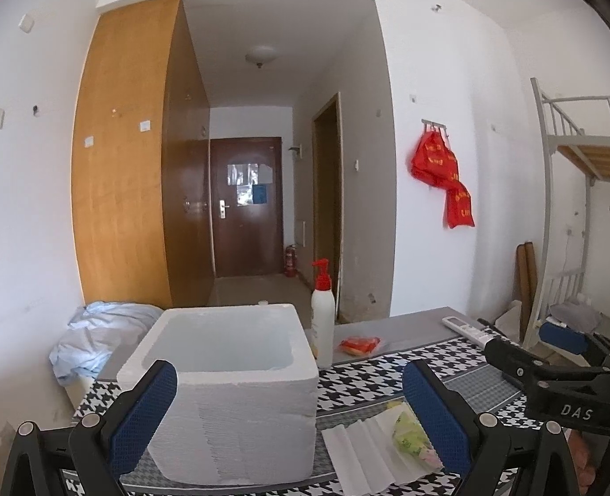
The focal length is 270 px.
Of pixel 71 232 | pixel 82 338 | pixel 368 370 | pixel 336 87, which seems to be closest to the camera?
pixel 368 370

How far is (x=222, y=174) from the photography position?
367.4 centimetres

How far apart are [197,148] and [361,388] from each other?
8.952 ft

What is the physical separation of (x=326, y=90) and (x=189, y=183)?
1.574m

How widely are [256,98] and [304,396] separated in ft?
12.820

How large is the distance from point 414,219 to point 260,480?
1533 mm

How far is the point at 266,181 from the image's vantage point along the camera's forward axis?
3.843 m

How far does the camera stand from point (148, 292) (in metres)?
1.318

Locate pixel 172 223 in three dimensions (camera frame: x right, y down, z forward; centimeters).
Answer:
(-79.0, -16.6, 150.2)

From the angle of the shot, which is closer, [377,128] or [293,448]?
[293,448]

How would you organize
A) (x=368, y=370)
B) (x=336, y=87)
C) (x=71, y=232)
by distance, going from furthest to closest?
1. (x=336, y=87)
2. (x=71, y=232)
3. (x=368, y=370)

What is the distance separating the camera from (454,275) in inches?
65.38

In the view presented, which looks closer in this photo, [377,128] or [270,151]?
[377,128]

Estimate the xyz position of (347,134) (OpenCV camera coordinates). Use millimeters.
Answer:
(344, -917, 2056)

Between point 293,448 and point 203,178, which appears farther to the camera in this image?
point 203,178

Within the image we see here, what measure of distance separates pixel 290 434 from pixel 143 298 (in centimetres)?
142.4

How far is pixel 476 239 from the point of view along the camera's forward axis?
5.486 feet

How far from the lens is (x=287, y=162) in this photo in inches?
152.47

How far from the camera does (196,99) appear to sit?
7.261 feet

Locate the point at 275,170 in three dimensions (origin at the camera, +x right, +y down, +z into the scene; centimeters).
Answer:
(-41.7, -112.7, 384.9)

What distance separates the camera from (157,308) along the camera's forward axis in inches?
50.31

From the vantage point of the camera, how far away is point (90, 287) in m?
1.216

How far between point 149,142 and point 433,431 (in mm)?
1554
